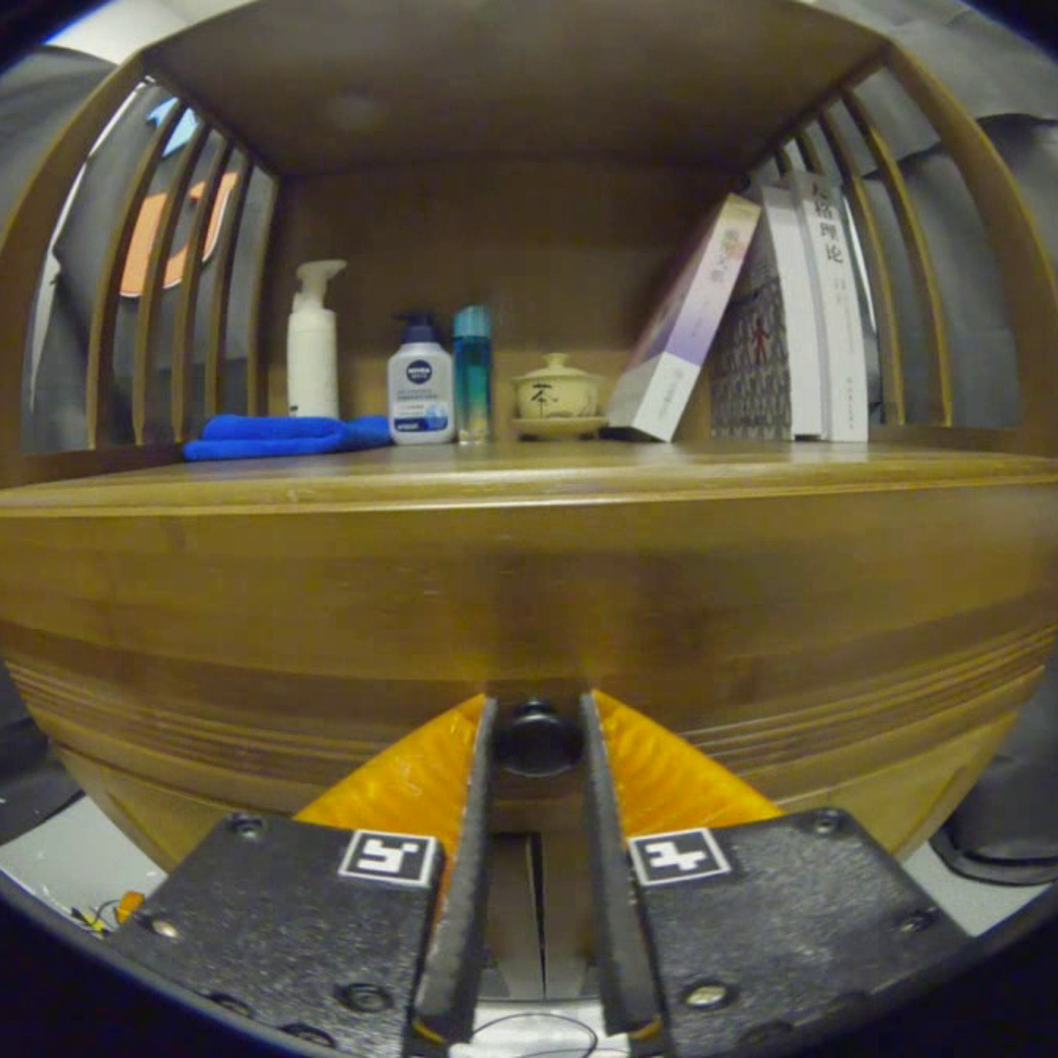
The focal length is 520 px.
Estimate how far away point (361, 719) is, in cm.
14.4
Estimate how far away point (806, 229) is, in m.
0.313
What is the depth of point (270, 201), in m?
0.409
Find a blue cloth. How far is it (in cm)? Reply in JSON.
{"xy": [242, 437], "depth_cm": 34.1}
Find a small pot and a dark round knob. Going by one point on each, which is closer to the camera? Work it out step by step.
Small pot: at (557, 390), depth ≈ 41.8 cm
Dark round knob: at (535, 737), depth ≈ 12.7 cm
Comparison: 12.7 < 41.8
Closer to the camera: dark round knob
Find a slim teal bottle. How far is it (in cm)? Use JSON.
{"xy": [472, 319], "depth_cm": 43.6}
